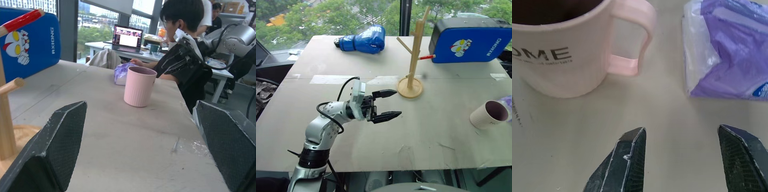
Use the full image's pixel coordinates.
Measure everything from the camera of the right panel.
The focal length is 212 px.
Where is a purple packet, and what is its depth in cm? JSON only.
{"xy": [754, 57], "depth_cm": 17.0}
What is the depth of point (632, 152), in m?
0.072
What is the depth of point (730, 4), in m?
0.175
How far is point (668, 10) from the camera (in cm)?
22.5
